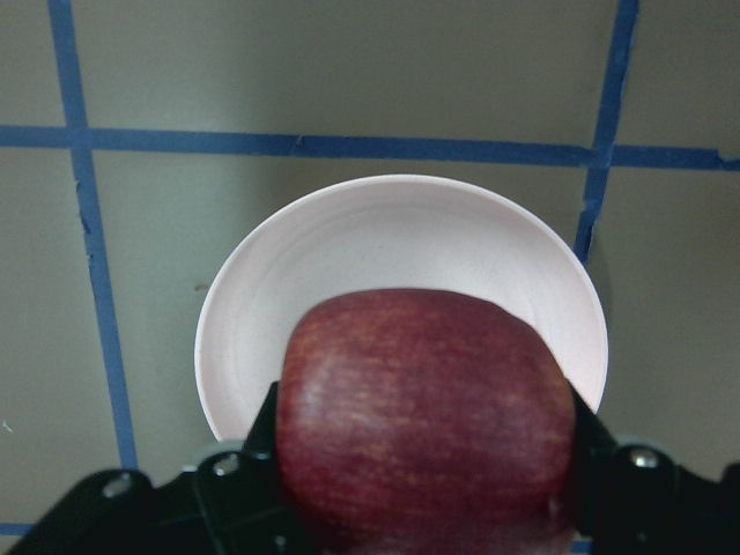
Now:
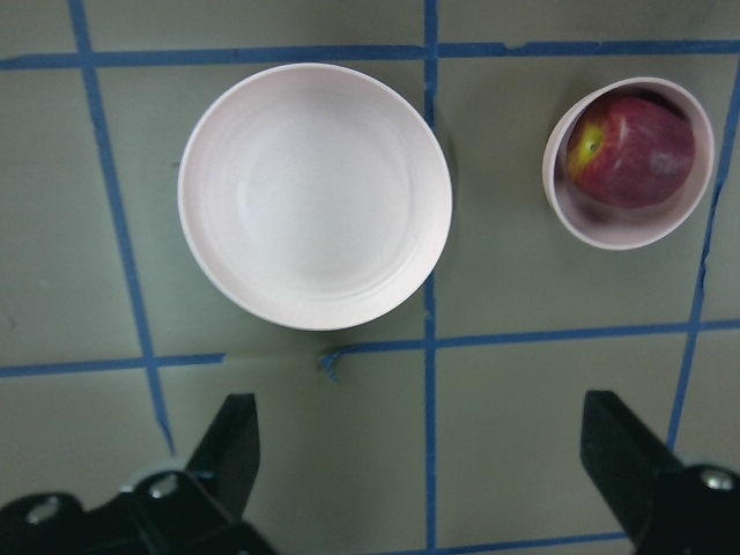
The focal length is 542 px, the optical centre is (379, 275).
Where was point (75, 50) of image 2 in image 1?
[64, 123]
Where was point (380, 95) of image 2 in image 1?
[521, 226]
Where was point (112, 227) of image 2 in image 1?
[103, 364]
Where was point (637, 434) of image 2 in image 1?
on the gripper
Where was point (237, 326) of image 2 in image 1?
hidden
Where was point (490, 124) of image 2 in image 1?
[675, 266]
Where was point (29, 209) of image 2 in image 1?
out of view
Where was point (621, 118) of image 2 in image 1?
out of view
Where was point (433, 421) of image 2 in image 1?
out of view
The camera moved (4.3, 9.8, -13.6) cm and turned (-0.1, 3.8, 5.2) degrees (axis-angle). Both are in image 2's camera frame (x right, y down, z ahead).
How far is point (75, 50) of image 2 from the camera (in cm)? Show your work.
Same point in image 1: (64, 123)
Lens distortion: small
Corrected for the turn = (64, 123) rotated by (0.1, -3.8, -5.2) degrees = (0, 148)
Parallax in y = 148 - 50 = 98 px
Pixels from centre = 148 - 275 = -127 px
Depth = (focal length * move down - pixels from centre * move ahead) / parallax = (542 * 9.8 - (-127) * (-13.6)) / 98 = (5311.6 - 1727.2) / 98 = 3584.4 / 98 = 36.6 cm
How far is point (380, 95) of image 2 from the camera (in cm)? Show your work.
Same point in image 1: (521, 226)
Lens distortion: small
Corrected for the turn = (521, 226) rotated by (0.1, -3.8, -5.2) degrees = (478, 215)
Parallax in y = 215 - 95 = 120 px
Pixels from centre = 215 - 275 = -60 px
Depth = (focal length * move down - pixels from centre * move ahead) / parallax = (542 * 9.8 - (-60) * (-13.6)) / 120 = (5311.6 - 816) / 120 = 4495.6 / 120 = 37.5 cm
